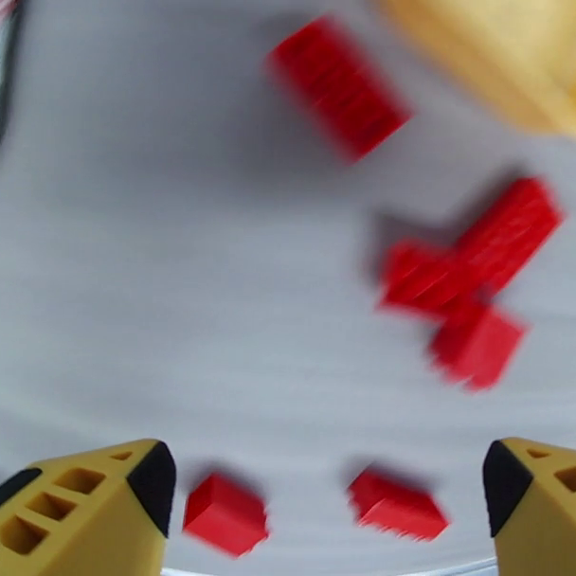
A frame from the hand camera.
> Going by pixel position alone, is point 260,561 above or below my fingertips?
below
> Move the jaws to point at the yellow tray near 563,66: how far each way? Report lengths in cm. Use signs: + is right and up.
16.3, 12.0
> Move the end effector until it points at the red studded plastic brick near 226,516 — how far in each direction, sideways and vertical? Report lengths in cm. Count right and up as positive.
-5.0, -10.9
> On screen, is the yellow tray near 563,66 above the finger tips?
yes
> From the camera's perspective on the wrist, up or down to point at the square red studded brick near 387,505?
down
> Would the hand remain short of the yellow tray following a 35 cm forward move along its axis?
no
